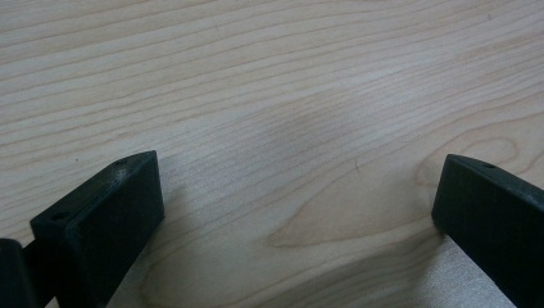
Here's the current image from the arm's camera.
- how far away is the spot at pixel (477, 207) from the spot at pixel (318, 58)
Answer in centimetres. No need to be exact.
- 9cm
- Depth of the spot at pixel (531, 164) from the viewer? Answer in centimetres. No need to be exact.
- 11cm
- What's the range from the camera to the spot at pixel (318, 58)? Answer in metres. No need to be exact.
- 0.13m
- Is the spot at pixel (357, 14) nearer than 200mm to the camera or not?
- yep
